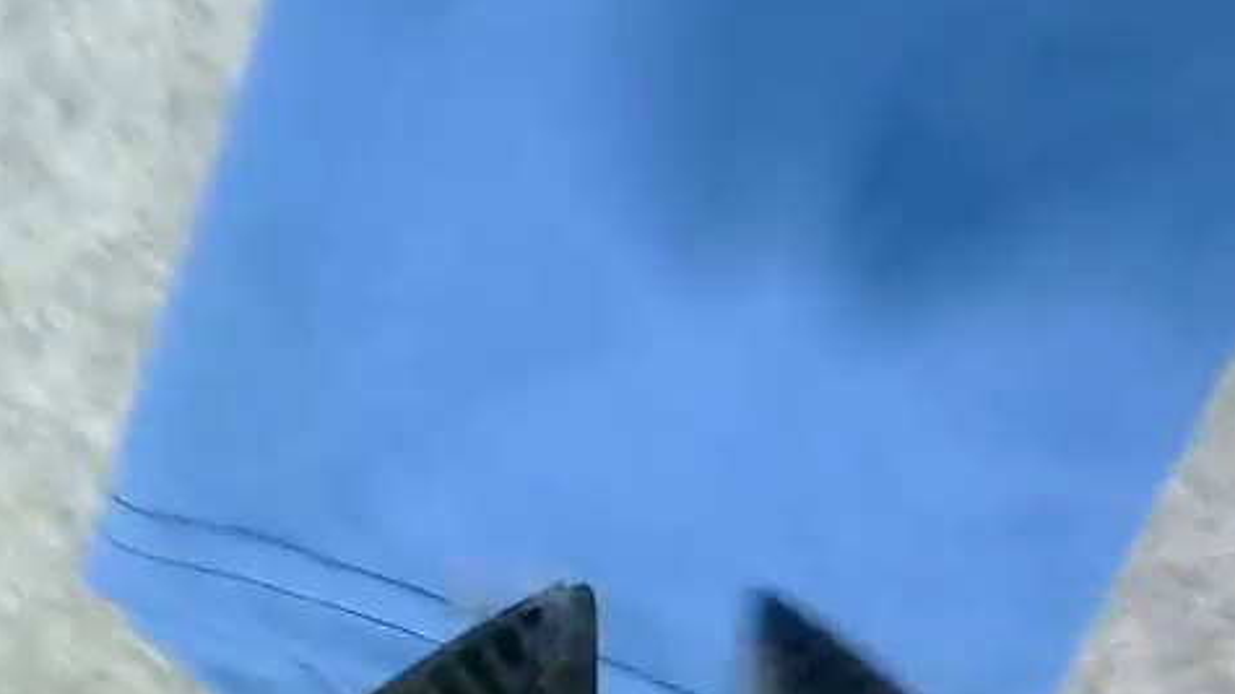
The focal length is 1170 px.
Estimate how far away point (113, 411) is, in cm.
21.0
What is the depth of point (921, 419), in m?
0.186
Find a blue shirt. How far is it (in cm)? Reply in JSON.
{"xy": [809, 250], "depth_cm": 18.1}
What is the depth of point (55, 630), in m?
0.226
